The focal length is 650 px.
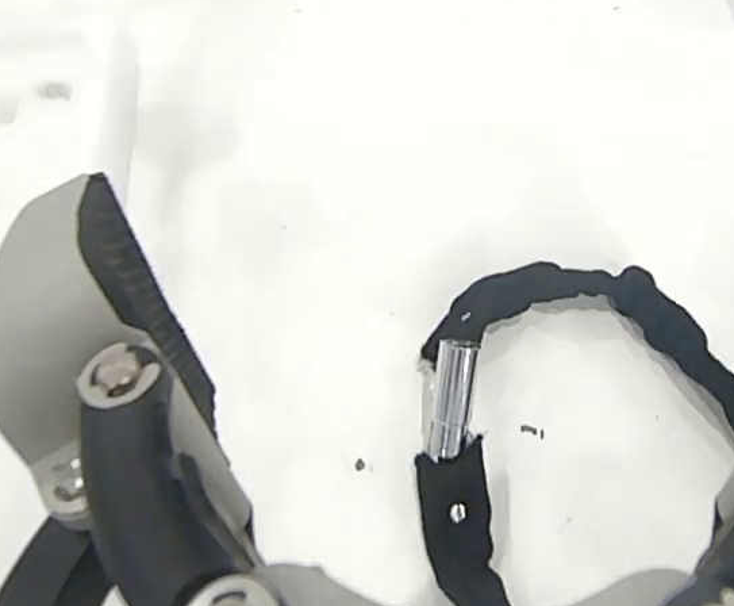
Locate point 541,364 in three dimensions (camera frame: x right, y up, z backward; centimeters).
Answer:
(8.9, -3.2, -33.1)

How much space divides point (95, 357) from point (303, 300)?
25.0 cm

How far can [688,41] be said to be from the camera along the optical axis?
0.435 metres

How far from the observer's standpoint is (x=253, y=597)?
6.8 centimetres

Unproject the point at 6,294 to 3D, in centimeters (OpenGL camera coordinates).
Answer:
(-5.0, 0.2, -9.9)

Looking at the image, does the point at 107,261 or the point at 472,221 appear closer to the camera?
the point at 107,261

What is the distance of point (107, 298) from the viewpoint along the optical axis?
0.101m

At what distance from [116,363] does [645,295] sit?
285 millimetres

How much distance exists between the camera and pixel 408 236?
362 mm

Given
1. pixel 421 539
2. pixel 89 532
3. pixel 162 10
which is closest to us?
pixel 89 532

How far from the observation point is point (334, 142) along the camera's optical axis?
0.387m

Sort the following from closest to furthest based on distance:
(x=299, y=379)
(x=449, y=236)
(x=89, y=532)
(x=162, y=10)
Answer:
(x=89, y=532) < (x=299, y=379) < (x=449, y=236) < (x=162, y=10)

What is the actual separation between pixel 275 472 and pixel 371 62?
0.257 meters

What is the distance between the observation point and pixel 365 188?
37.5 centimetres

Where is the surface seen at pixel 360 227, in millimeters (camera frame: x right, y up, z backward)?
(-4, 42, -364)

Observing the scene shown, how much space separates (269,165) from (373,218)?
0.069 metres

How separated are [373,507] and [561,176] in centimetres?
21.5

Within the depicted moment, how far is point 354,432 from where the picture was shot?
31.8cm

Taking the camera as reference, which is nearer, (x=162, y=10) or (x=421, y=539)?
(x=421, y=539)

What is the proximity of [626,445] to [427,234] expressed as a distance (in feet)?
0.495

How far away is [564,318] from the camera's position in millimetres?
341

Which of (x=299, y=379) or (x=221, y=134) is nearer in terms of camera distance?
(x=299, y=379)

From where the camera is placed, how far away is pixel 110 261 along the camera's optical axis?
0.107 m
